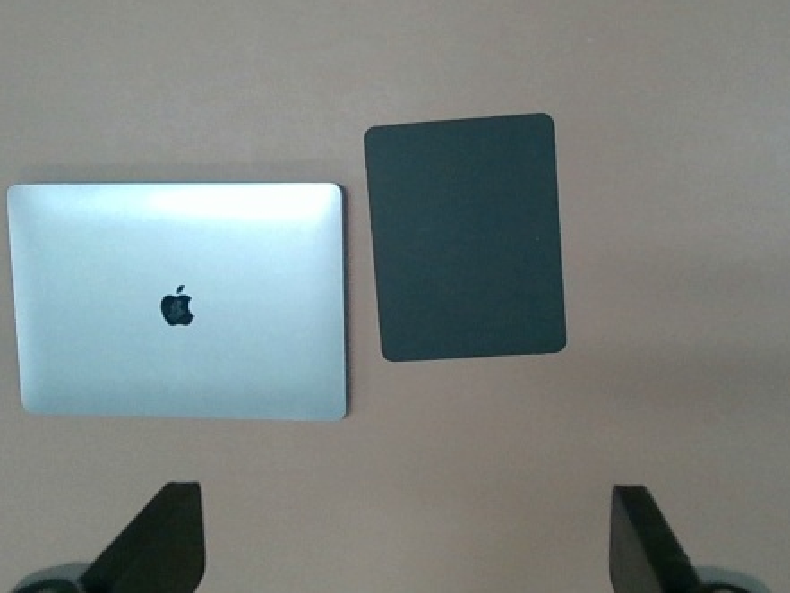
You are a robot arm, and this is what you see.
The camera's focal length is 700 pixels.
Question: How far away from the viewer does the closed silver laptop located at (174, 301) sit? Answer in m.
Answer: Roughly 0.619 metres.

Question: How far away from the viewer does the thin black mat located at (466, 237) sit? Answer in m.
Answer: Roughly 0.608 metres.

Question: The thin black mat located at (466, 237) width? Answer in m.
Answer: Roughly 0.164 metres.

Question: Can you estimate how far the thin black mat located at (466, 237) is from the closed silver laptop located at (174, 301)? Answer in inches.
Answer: Roughly 10.5 inches.

